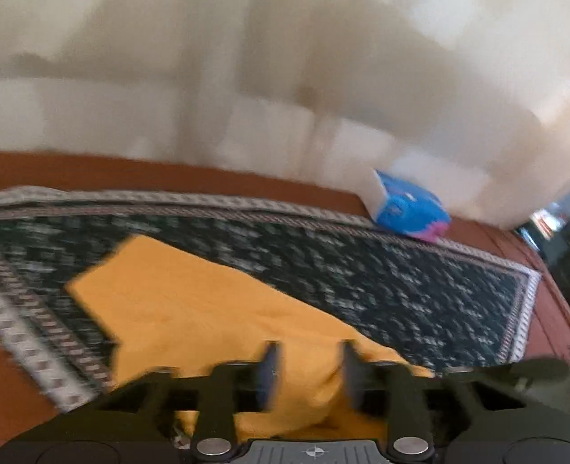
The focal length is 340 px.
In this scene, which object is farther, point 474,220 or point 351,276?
point 474,220

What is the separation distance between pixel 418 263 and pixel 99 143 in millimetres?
505

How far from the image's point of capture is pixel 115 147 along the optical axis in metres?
0.429

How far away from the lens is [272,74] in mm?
419

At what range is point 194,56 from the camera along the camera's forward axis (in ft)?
1.255

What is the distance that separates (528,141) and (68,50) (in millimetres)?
812

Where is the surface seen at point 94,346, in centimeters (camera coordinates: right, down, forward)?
(-16.9, 9.3, 24.4)

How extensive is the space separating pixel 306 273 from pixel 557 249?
184.0 cm

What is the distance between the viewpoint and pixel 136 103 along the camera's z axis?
400mm

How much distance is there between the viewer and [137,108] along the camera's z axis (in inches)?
15.93

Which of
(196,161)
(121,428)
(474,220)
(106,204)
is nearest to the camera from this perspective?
(121,428)

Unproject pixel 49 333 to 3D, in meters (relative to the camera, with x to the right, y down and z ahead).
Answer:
(-0.213, 0.082, 0.232)

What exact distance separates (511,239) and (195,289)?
0.763 meters

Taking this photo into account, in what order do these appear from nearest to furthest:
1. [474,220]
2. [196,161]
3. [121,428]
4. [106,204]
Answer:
[121,428] → [106,204] → [196,161] → [474,220]

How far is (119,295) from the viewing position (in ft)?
0.895

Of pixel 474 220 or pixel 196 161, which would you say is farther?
pixel 474 220

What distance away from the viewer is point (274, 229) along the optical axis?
41.9 cm

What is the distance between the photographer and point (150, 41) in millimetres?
357

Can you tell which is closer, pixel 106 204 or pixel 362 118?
pixel 106 204

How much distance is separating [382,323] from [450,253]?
0.247 meters

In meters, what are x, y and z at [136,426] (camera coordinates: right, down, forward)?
(-0.034, 0.042, 0.060)

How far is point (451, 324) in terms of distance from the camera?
1.334 feet

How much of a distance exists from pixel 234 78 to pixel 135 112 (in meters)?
0.142
